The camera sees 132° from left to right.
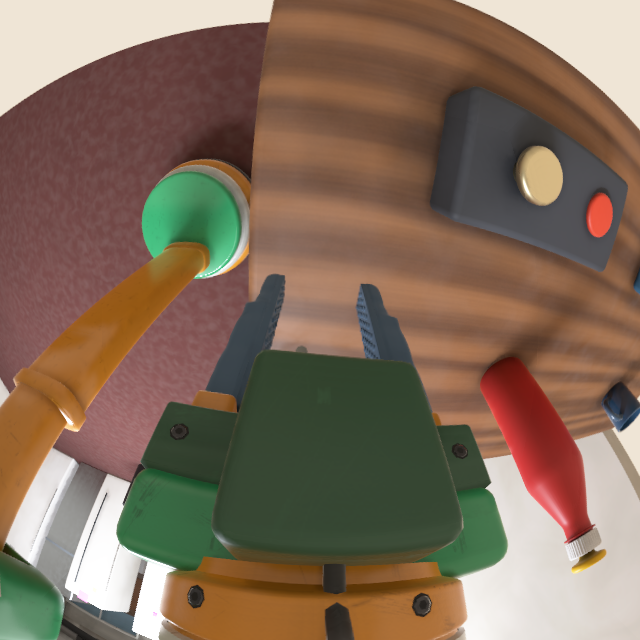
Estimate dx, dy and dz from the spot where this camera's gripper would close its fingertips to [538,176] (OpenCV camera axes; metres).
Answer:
(0.119, -0.062, -0.063)

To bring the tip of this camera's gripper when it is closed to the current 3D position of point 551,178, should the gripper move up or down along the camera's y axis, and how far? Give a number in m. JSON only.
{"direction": "up", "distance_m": 0.063}

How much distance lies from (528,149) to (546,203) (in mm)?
33

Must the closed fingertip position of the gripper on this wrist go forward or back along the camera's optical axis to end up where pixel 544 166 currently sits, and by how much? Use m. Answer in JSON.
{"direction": "back", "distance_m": 0.067}

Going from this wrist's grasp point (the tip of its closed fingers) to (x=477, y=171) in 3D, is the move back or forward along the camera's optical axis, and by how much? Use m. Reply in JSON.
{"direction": "back", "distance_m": 0.041}

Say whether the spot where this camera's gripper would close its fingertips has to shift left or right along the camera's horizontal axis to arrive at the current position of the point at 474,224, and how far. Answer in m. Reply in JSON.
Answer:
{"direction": "right", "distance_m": 0.094}

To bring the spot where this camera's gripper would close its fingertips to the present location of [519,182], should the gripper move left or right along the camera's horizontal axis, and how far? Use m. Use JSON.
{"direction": "right", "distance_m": 0.109}

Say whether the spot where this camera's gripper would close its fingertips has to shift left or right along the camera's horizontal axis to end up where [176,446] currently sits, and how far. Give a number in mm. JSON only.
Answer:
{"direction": "left", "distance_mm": 32}

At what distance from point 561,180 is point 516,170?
0.033m

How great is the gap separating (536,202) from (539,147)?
33 millimetres

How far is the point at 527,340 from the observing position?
0.804ft

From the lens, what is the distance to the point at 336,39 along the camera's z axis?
118 millimetres

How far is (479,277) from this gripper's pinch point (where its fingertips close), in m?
0.144

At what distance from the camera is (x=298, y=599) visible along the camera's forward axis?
2.2 centimetres

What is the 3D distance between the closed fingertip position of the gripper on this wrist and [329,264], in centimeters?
4.8

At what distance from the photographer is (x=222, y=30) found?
538mm

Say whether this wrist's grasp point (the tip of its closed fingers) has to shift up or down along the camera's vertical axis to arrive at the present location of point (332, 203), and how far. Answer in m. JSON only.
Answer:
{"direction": "up", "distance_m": 0.065}

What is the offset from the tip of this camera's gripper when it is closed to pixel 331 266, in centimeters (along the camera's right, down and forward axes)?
(0.8, -2.3, 4.2)

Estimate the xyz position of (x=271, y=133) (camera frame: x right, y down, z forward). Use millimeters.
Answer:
(-33, -126, 157)

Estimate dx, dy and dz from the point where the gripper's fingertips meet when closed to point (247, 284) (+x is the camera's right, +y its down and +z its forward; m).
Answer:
(-0.289, -0.123, 0.904)
